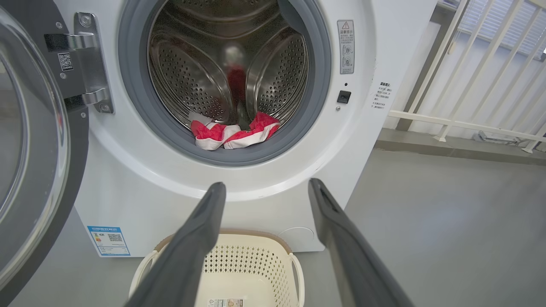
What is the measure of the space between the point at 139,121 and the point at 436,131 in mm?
1767

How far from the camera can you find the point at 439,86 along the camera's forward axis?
1.240 m

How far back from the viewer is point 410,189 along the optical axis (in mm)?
950

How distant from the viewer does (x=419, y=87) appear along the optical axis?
1244mm

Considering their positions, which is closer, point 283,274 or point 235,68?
point 283,274

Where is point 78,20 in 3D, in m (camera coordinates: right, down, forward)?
(-0.240, -0.161, 0.248)

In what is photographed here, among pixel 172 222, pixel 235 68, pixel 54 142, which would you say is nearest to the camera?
pixel 54 142

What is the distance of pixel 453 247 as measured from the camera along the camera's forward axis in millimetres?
679

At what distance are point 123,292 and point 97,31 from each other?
492mm

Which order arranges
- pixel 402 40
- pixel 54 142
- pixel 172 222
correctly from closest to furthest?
1. pixel 54 142
2. pixel 402 40
3. pixel 172 222

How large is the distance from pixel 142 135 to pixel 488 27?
1679 millimetres

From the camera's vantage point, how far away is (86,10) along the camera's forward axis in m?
0.249

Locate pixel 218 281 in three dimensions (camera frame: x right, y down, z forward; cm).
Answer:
(-12.1, 30.0, 47.5)

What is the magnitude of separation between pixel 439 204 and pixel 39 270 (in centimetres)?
130.6

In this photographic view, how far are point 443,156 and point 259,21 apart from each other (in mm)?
1425

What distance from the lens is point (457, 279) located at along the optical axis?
1.885ft

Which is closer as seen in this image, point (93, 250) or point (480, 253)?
point (93, 250)

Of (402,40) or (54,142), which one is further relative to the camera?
(402,40)

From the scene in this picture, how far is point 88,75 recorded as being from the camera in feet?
0.867

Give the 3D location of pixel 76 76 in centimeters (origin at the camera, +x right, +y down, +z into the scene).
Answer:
(-23.7, -8.9, 24.7)

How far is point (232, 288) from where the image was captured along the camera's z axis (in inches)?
18.35

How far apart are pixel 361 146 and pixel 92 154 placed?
470 millimetres

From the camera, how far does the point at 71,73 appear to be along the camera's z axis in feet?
0.781
